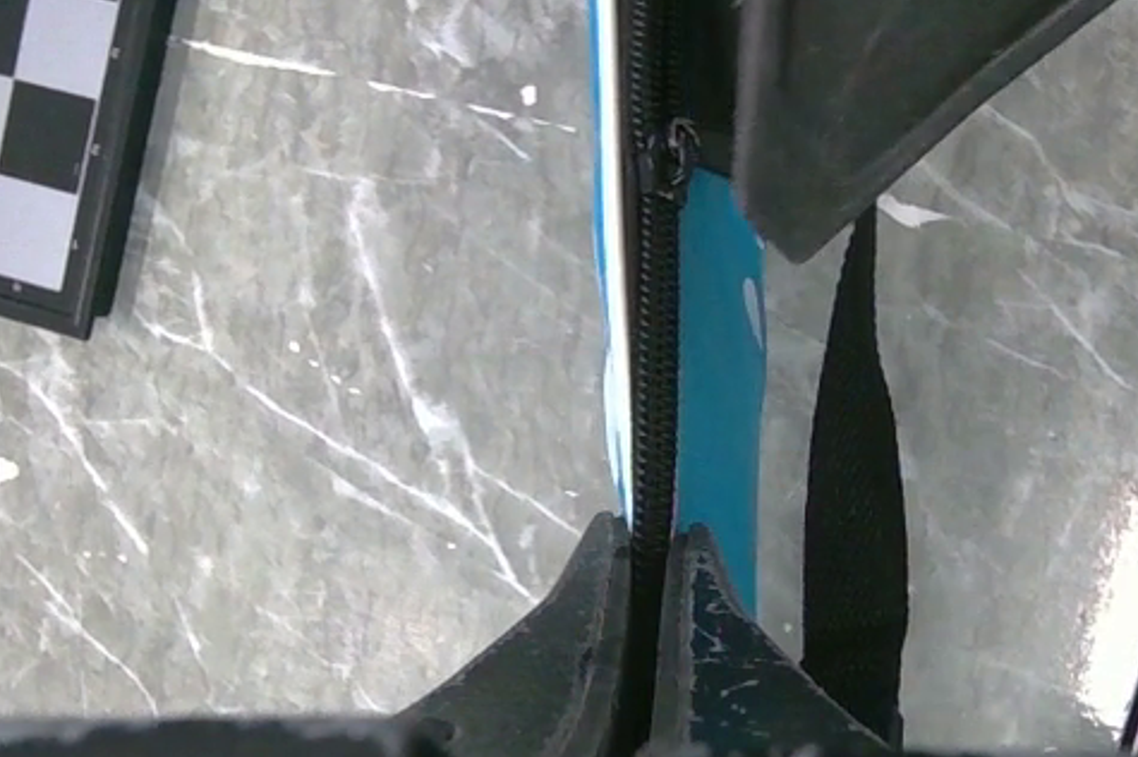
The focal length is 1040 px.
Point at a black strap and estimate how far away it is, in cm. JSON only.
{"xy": [861, 494], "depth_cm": 35.4}
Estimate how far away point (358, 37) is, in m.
0.377
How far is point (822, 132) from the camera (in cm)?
12.3
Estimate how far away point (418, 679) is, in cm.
38.5
